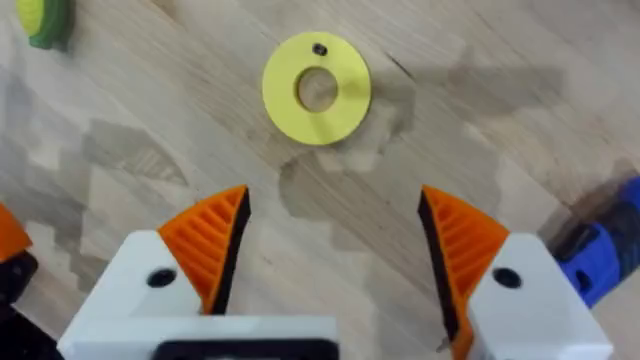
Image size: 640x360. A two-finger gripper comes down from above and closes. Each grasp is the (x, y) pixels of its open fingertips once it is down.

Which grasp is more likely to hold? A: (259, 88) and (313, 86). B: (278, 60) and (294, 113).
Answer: A

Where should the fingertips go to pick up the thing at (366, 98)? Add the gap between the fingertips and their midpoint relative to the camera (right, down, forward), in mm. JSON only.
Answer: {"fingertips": [[317, 87], [321, 19]], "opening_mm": 53, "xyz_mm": [-4, -98, 297]}

